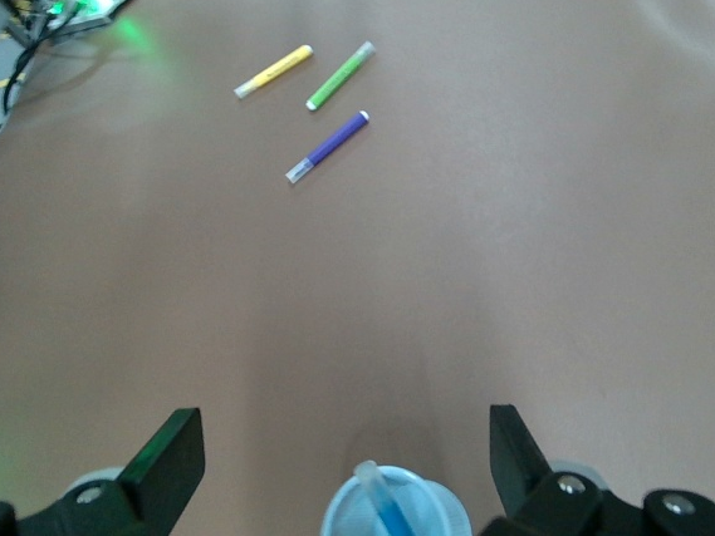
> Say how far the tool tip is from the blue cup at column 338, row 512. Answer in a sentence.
Distance from the claw tips to the blue cup at column 338, row 512 is estimated at 22.2 cm.
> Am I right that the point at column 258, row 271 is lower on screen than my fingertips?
No.
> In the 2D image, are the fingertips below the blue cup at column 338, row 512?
No.
